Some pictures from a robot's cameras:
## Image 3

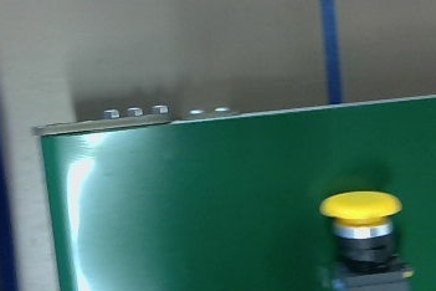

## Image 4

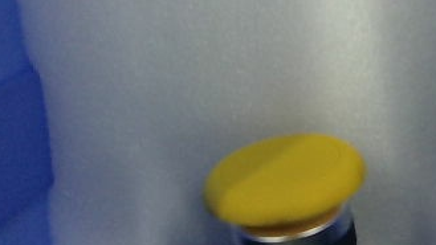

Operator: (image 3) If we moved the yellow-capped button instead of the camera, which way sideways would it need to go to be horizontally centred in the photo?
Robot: left
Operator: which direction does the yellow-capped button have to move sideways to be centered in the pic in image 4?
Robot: left
